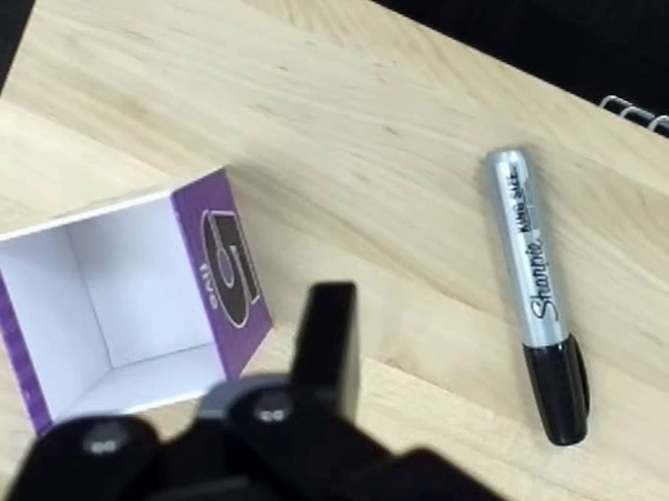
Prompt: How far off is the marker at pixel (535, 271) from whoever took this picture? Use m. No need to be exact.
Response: 0.41 m or so.

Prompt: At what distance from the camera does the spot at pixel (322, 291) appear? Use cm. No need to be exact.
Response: It's roughly 15 cm from the lens.

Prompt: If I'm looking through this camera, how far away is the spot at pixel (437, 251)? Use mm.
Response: 434 mm from the camera.

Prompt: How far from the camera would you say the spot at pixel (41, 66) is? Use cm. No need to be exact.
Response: It's about 44 cm away.

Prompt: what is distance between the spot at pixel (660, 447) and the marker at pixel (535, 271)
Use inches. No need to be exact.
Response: I'd say 4 in.

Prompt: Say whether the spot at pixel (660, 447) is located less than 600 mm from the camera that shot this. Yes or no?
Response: Yes

